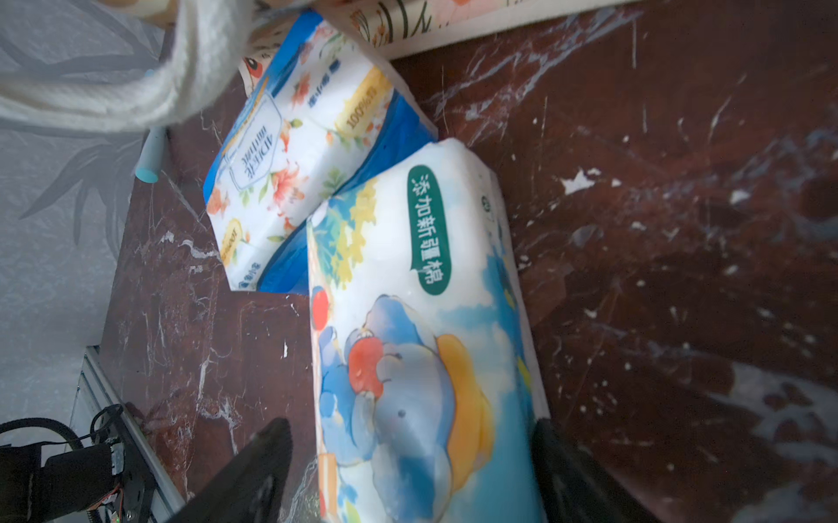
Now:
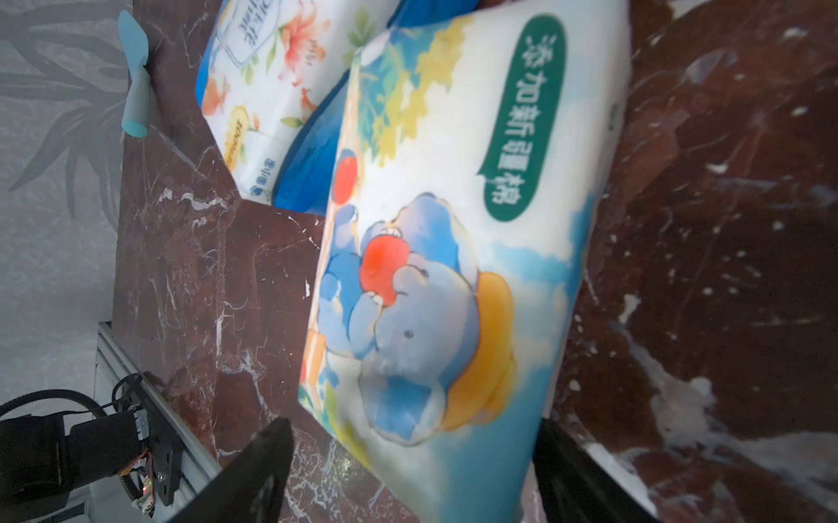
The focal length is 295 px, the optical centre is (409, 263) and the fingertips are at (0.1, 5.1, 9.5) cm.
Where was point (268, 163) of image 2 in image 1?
[255, 265]
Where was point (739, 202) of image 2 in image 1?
[604, 342]
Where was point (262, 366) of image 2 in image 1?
[239, 416]
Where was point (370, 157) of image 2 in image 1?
[334, 285]
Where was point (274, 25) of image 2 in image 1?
[267, 170]
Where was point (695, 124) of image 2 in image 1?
[577, 277]
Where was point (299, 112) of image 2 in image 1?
[282, 232]
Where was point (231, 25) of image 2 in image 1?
[236, 152]
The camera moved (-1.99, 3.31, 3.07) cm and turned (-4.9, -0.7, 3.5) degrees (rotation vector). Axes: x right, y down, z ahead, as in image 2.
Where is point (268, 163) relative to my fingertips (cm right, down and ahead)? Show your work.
Same point in image 1: (255, 265)
Lens distortion: small
With the camera's turn undone = (255, 265) rotated by (4.9, 0.7, -3.5) degrees = (259, 249)
Disparity in y = 249 - 163 = 86 px
Pixels from centre = 249 - 263 = -14 px
Depth = (focal length · move down - pixels from centre · move ahead) / disparity = (295 · 3.31 - (-14) · 3.07) / 86 = (976.45 - (-42.98)) / 86 = 1019.43 / 86 = 11.9 cm
Right of the camera ≈ -5.7 cm
Down from the camera ≈ -3.8 cm
From the fingertips = (right, down, depth) - fingertips = (-5.7, -3.8, 11.9) - (0.1, 5.1, 9.5) = (-5.8, -8.9, 2.4) cm
Between the fingers? no
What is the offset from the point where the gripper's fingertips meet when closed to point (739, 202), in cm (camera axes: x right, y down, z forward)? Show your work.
Same point in image 1: (604, 342)
Lens distortion: small
With the camera's turn undone = (604, 342) rotated by (4.9, 0.7, -3.5) degrees = (609, 304)
Disparity in x = 609 - 739 = -130 px
Pixels from centre = 609 - 409 = 200 px
Depth = (focal length · move right - pixels from centre · move ahead) / disparity = (295 · (-1.99) - 200 · 3.07) / (-130) = (-587.05 - 614) / (-130) = -1201.05 / (-130) = 9.2 cm
Right of the camera = (x - centre x) · depth / focal length = (739 - 409) · 9.2 / 295 = 10.3 cm
Down from the camera = (y - centre y) · depth / focal length = (202 - 263) · 9.2 / 295 = -1.9 cm
From the fingertips = (right, down, depth) - fingertips = (10.3, -1.9, 9.2) - (0.1, 5.1, 9.5) = (10.2, -7.0, -0.3) cm
Between the fingers? no
